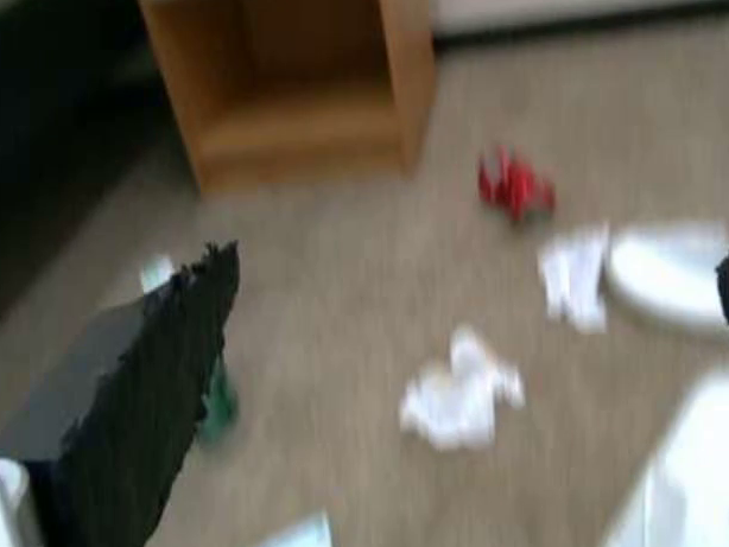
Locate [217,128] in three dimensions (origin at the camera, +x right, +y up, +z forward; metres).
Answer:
(-0.263, 0.198, 1.081)

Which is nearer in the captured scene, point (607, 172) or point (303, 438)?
point (303, 438)

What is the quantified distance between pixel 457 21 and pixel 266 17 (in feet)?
1.298

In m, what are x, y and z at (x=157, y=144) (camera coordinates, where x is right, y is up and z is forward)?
(-0.437, 0.207, 1.283)

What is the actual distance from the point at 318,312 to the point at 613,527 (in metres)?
0.424

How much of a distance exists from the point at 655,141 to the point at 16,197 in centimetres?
122.6

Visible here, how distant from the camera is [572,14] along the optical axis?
1.144 meters

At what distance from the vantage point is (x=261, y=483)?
61.7 centimetres

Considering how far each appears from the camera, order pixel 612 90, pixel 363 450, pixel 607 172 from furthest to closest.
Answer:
pixel 612 90, pixel 607 172, pixel 363 450

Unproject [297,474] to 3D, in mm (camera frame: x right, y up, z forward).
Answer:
(-68, -157, 614)

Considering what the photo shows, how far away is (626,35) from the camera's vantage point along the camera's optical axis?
1123mm

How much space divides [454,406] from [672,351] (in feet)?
0.790

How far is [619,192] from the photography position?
2.611 ft

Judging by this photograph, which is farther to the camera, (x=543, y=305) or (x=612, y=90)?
(x=612, y=90)

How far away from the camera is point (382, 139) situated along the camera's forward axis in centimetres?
94.9

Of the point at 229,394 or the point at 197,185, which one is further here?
the point at 197,185

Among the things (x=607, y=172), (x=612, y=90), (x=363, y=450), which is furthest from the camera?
(x=612, y=90)

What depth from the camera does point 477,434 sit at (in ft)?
1.906

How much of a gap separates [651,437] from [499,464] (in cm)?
14.8

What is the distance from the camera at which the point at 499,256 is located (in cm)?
76.4

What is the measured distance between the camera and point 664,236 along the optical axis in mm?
648

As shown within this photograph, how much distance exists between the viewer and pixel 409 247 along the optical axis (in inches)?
32.45

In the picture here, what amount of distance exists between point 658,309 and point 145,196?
2.965 feet
